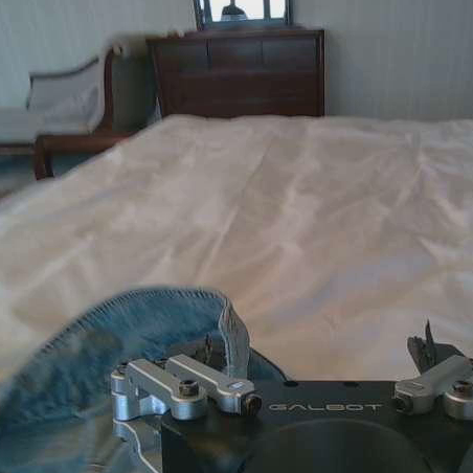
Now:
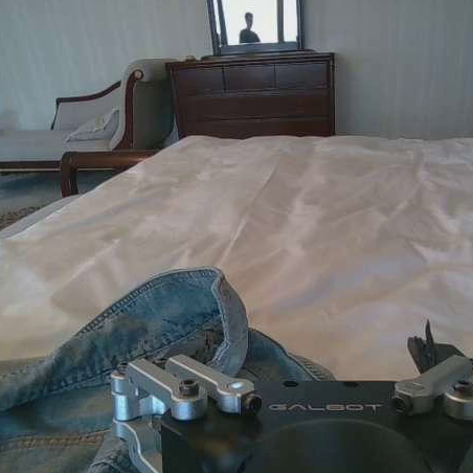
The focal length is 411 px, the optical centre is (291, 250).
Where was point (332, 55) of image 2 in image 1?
[321, 32]
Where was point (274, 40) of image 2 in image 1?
[260, 15]
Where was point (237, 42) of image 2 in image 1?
[220, 17]
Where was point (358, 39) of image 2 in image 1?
[348, 14]
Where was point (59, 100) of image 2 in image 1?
[33, 77]
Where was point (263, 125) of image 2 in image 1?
[249, 104]
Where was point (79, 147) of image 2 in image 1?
[55, 126]
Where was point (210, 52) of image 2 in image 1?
[194, 28]
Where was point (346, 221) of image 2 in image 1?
[346, 213]
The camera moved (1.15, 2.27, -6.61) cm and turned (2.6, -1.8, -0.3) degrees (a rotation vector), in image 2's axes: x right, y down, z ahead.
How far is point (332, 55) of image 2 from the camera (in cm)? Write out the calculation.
Same point in image 1: (321, 32)
Lens distortion: small
With the camera's turn undone = (321, 32) rotated by (-2.6, 1.8, 0.3) degrees = (334, 55)
Disparity in x = 334 - 332 = 2 px, too small to triangulate
Depth by eye ≈ 269.5 cm
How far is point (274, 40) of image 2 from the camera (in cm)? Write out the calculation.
Same point in image 1: (260, 15)
Lens distortion: small
With the camera's turn undone = (260, 15) rotated by (-2.6, 1.8, 0.3) degrees = (275, 39)
Disparity in x = 275 - 274 = 1 px, too small to triangulate
Depth by eye ≈ 309.5 cm
